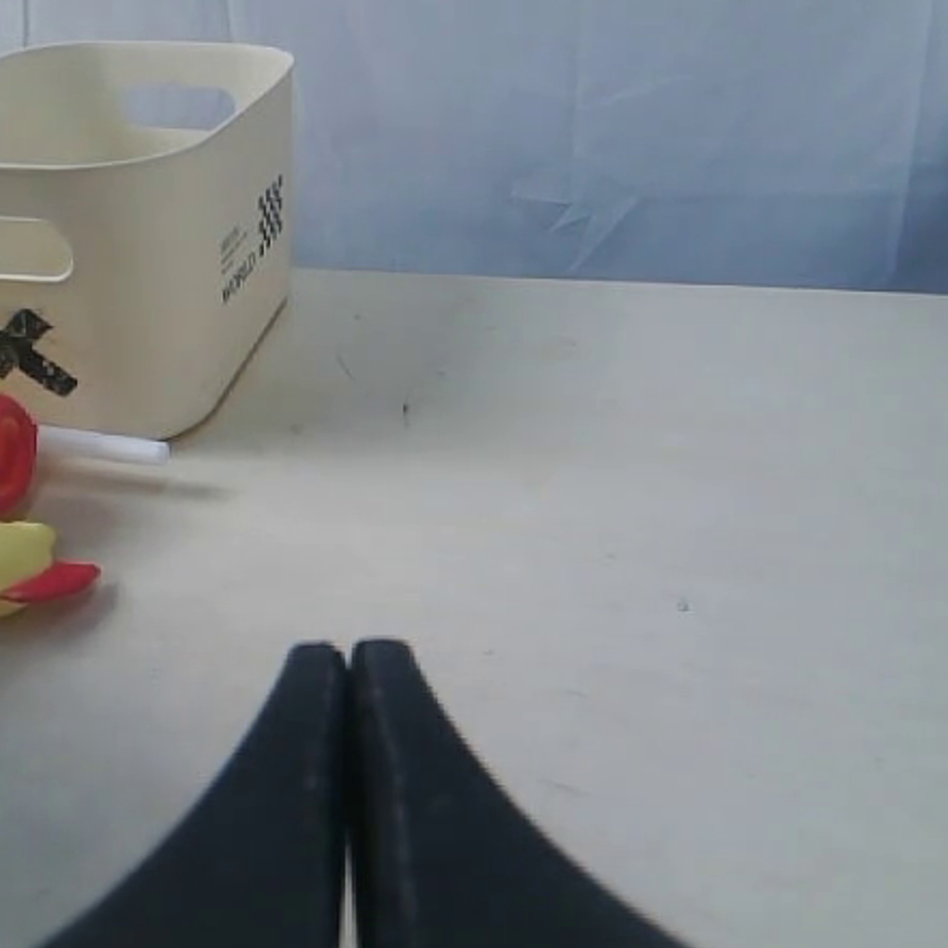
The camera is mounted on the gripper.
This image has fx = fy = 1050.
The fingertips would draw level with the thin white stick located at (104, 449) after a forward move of 0.37 m.
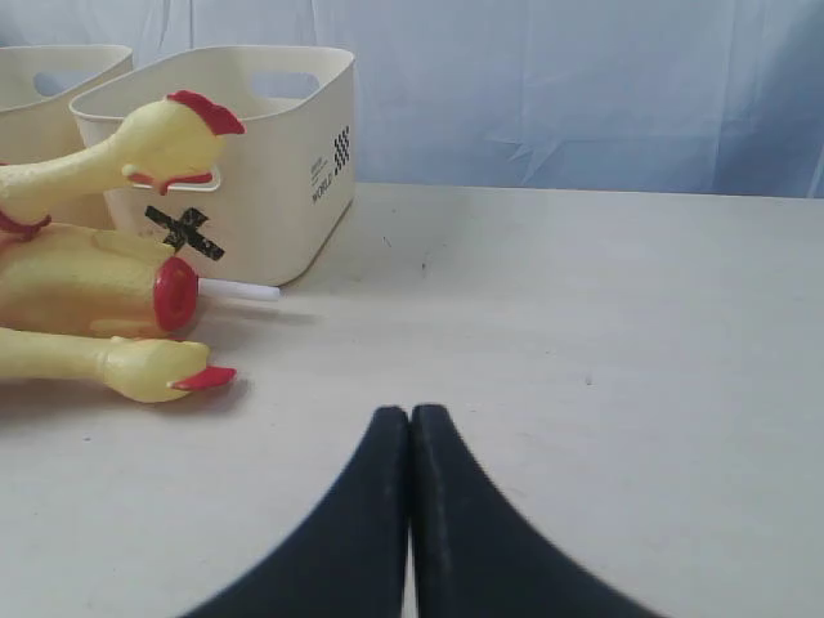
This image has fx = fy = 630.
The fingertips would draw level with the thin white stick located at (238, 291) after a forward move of 0.37 m.
